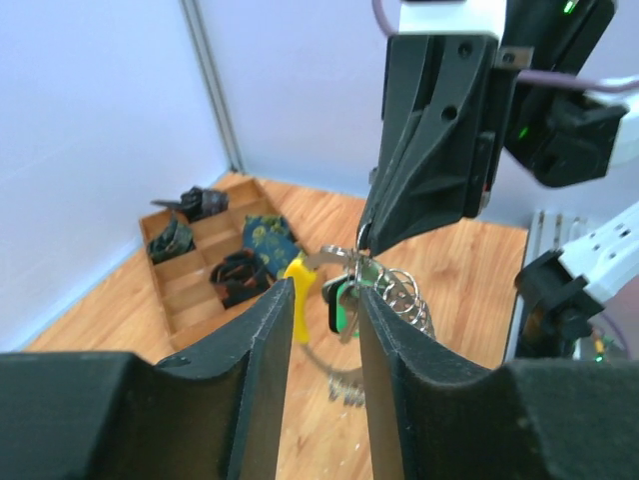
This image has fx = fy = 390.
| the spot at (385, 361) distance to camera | 7.9 centimetres. |
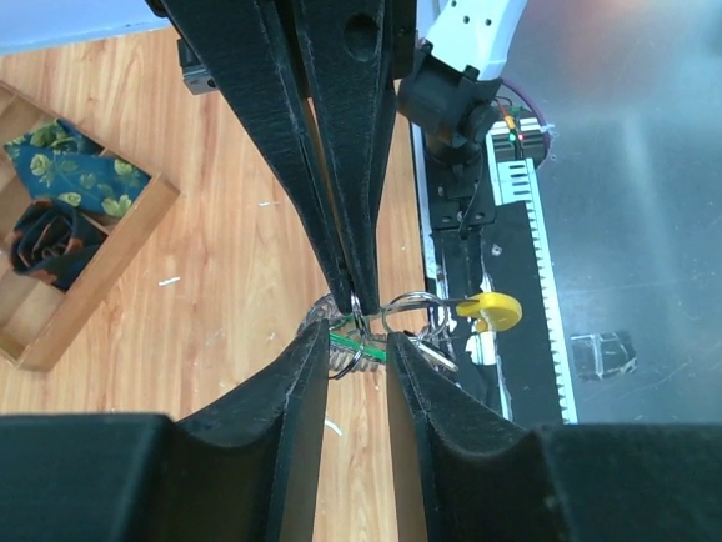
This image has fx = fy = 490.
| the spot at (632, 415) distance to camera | 45.9 centimetres. |
